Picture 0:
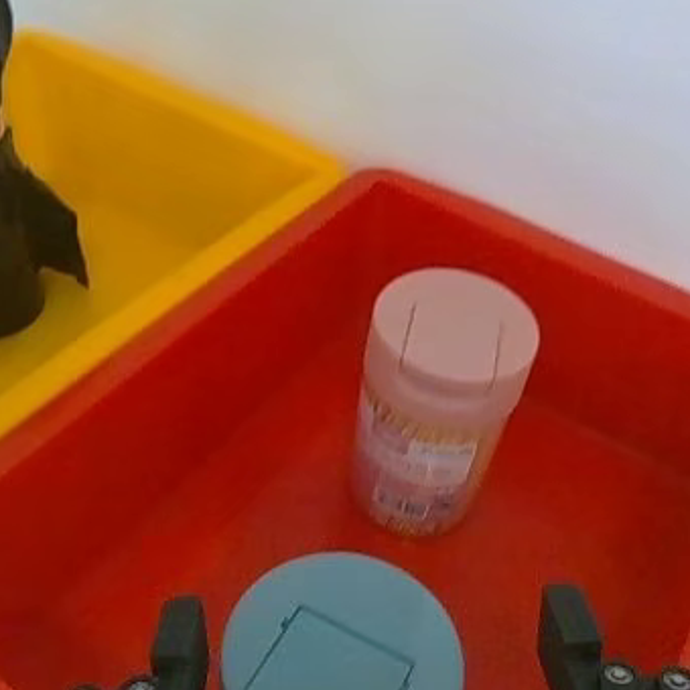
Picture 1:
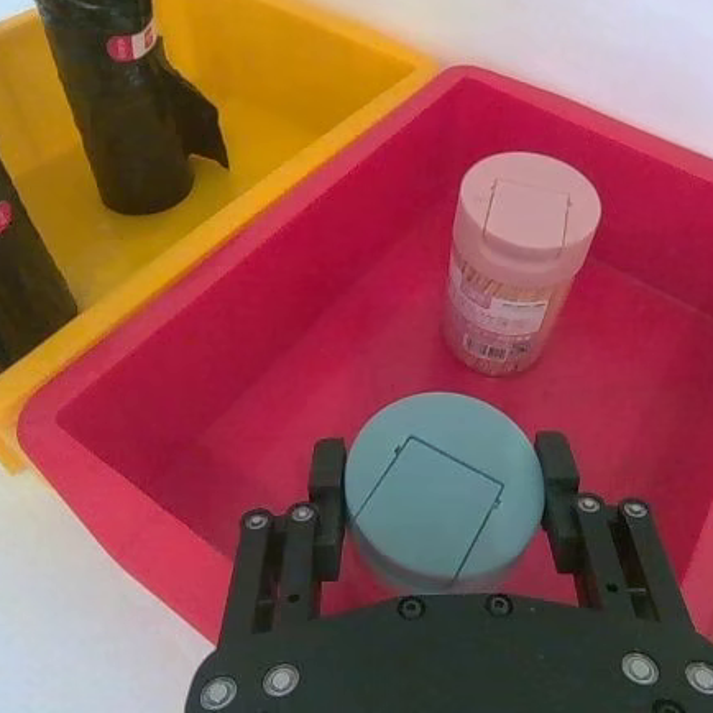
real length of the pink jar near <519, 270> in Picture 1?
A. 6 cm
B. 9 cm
B. 9 cm
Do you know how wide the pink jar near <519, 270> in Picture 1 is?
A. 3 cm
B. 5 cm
B. 5 cm
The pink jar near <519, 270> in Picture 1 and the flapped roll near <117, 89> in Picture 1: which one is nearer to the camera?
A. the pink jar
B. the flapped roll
A. the pink jar
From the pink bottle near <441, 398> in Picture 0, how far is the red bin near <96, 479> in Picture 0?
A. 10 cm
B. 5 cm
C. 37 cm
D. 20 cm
A. 10 cm
